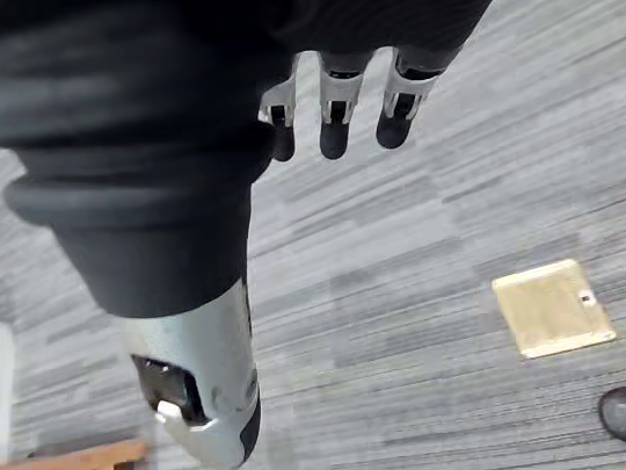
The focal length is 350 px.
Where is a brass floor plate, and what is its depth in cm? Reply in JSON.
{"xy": [552, 311], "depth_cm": 48.9}
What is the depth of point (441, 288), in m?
0.571
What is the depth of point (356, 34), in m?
0.066
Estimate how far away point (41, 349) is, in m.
1.096
